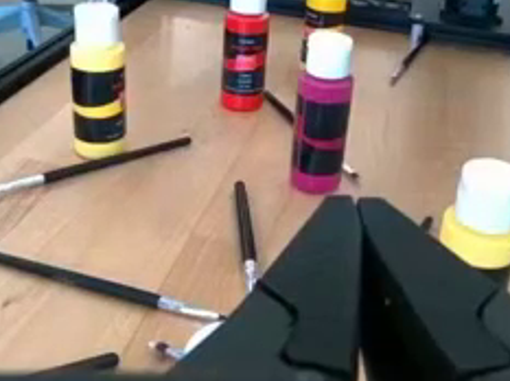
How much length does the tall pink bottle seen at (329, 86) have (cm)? 10.3 centimetres.
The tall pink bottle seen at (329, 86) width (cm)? 3.4 centimetres.
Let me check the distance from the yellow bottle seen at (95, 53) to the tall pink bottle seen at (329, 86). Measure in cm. 14.5 centimetres.
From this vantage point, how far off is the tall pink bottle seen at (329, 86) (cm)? 42.5 centimetres.
